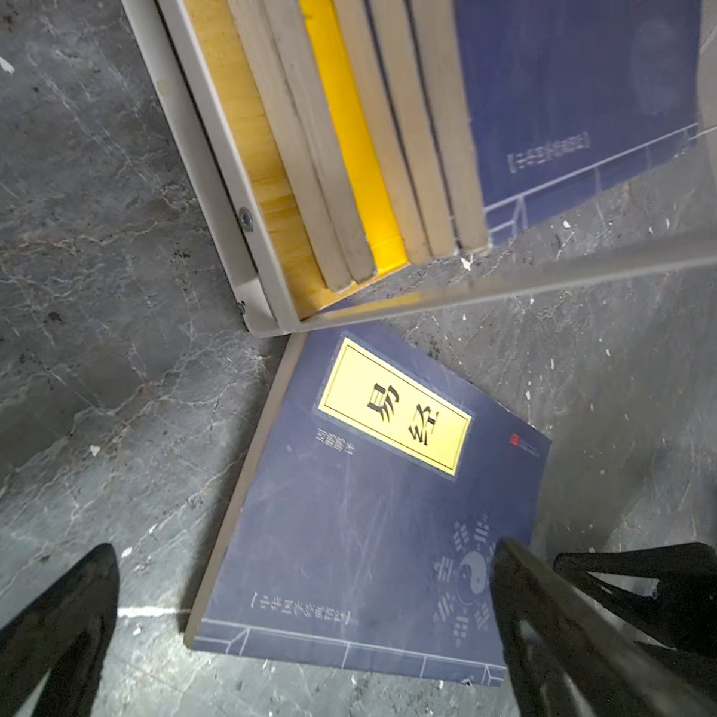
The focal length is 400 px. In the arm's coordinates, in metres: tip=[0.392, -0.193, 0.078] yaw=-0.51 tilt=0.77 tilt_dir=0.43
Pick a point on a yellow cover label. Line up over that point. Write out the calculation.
Yellow cover label: pixel (374, 397)
Going straight down, the gripper lands at: (214, 505)
Gap right in the picture: about 0.070 m
Gap up in the picture: about 0.038 m
Picture right, in the arm's axes = (cos(yaw), sin(yaw)) = (cos(-0.51), sin(-0.51)) = (0.873, -0.488)
Picture up, in the arm's axes = (-sin(yaw), cos(yaw)) = (0.488, 0.873)
Move = gap right * picture right + gap up * picture up = 0.070 * (0.873, -0.488) + 0.038 * (0.488, 0.873) = (0.080, -0.001) m
Target = tip + move = (0.392, -0.193) + (0.080, -0.001) = (0.472, -0.194) m
Length of the move = sqrt(0.080^2 + (-0.001)^2) = 0.080 m
Lined up before moving (within 0.02 m)? 0.080 >= 0.02, so no
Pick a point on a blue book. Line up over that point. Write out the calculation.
Blue book: pixel (394, 469)
Going straight down, the gripper lands at: (214, 505)
Gap right in the picture: about 0.084 m
Gap up in the picture: about 0.006 m
Picture right, in the arm's axes = (cos(yaw), sin(yaw)) = (cos(-0.51), sin(-0.51)) = (0.873, -0.488)
Picture up, in the arm's axes = (-sin(yaw), cos(yaw)) = (0.488, 0.873)
Move = gap right * picture right + gap up * picture up = 0.084 * (0.873, -0.488) + 0.006 * (0.488, 0.873) = (0.076, -0.036) m
Target = tip + move = (0.392, -0.193) + (0.076, -0.036) = (0.468, -0.229) m
Length of the move = sqrt(0.076^2 + (-0.036)^2) = 0.084 m
Lined up before moving (within 0.02 m)? 0.084 >= 0.02, so no
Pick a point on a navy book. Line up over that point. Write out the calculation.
Navy book: pixel (581, 73)
Going straight down, the gripper lands at: (214, 505)
Gap right in the picture: about 0.084 m
Gap up in the picture: about 0.132 m
Picture right, in the arm's axes = (cos(yaw), sin(yaw)) = (cos(-0.51), sin(-0.51)) = (0.873, -0.488)
Picture up, in the arm's axes = (-sin(yaw), cos(yaw)) = (0.488, 0.873)
Move = gap right * picture right + gap up * picture up = 0.084 * (0.873, -0.488) + 0.132 * (0.488, 0.873) = (0.138, 0.074) m
Target = tip + move = (0.392, -0.193) + (0.138, 0.074) = (0.530, -0.119) m
Length of the move = sqrt(0.138^2 + 0.074^2) = 0.157 m
Lined up before moving (within 0.02 m)? 0.157 >= 0.02, so no
